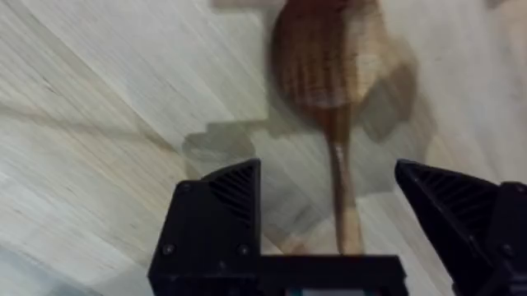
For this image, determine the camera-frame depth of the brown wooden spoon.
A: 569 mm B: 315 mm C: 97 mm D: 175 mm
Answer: D
